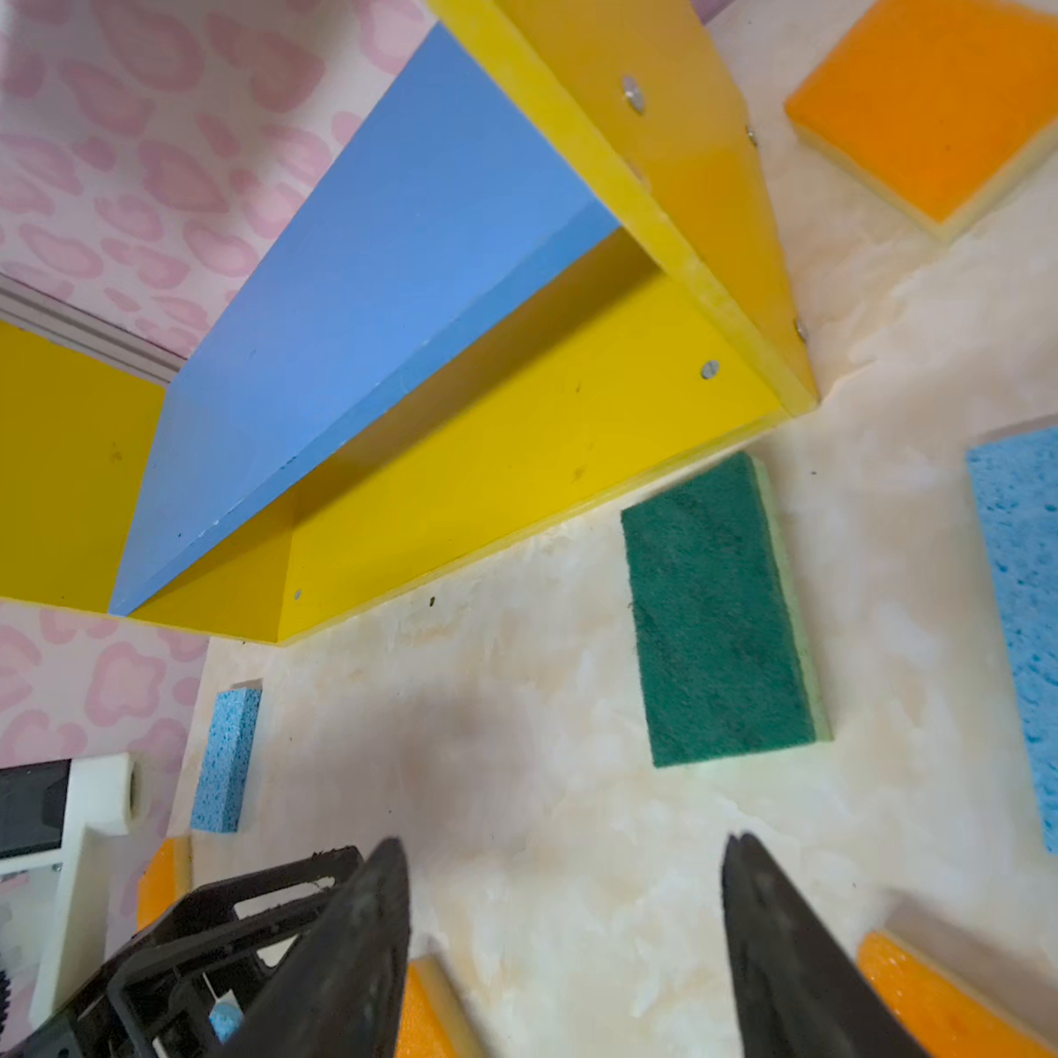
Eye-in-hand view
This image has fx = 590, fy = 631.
If I'm looking into the lens and want the green sponge at pixel column 723, row 644 moved next to the orange sponge at pixel column 952, row 90, do I move it to my right or left?
=> Left
If the arm on the image's right takes whichever of the two is further right, which does it take, the orange sponge at pixel column 952, row 90 or the green sponge at pixel column 723, row 644?
=> The orange sponge
